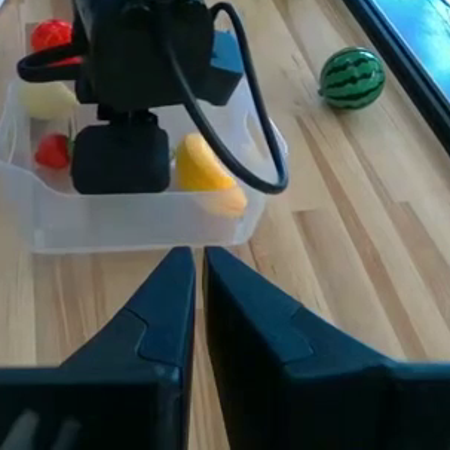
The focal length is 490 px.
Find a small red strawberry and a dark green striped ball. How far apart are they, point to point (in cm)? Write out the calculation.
Small red strawberry: pixel (54, 146), depth ≈ 42.9 cm
Dark green striped ball: pixel (351, 76), depth ≈ 47.6 cm
Offset across the image ≈ 29.3 cm
Depth offset = 47.6 - 42.9 = 4.7 cm
Total distance = √(offset across the image² + depth offset²) = √(29.3² + 4.7²) = 29.7 cm
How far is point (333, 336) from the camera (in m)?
0.066
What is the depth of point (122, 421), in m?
0.036
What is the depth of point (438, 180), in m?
0.469
